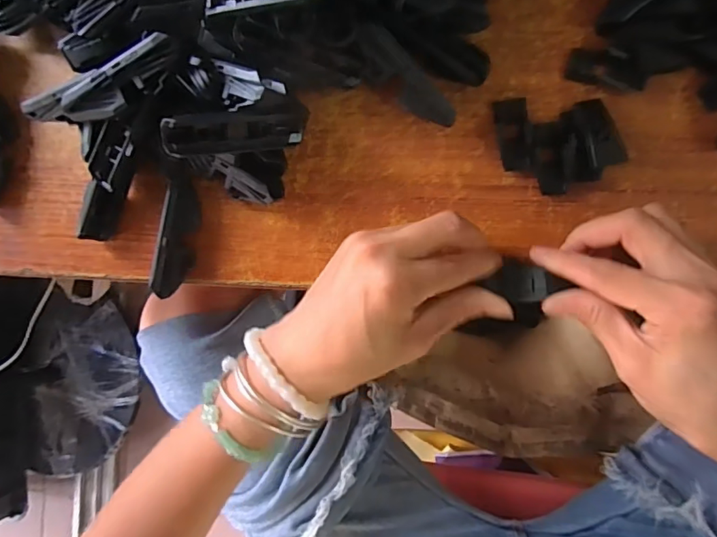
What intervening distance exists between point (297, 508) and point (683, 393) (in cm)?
28.8

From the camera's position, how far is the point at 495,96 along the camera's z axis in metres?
0.28

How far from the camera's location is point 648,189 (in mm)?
269

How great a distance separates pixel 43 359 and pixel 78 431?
14.6 centimetres

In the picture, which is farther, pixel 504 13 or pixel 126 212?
pixel 126 212

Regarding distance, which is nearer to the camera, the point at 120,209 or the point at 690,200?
the point at 690,200

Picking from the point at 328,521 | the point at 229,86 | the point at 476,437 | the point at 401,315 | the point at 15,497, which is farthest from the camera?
the point at 15,497

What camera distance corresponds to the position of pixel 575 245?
260mm

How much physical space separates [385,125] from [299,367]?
149 millimetres

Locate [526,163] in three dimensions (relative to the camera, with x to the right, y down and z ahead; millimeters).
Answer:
(96, -60, 274)

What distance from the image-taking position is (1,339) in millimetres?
1040

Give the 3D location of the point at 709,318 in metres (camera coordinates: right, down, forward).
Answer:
(0.148, 0.020, 0.206)

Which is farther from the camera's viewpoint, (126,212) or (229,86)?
(126,212)

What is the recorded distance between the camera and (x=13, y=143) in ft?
1.06

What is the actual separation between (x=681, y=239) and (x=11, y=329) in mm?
1205

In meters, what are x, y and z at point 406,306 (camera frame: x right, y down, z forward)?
(0.022, 0.017, 0.232)

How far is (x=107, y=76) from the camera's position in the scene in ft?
0.83

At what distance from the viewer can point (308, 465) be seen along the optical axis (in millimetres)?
391

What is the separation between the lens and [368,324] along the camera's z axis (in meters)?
0.23

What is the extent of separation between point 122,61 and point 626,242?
271 millimetres

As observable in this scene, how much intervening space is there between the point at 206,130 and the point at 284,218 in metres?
0.07

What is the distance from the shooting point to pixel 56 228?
327mm

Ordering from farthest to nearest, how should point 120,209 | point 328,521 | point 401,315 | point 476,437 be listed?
1. point 476,437
2. point 328,521
3. point 120,209
4. point 401,315
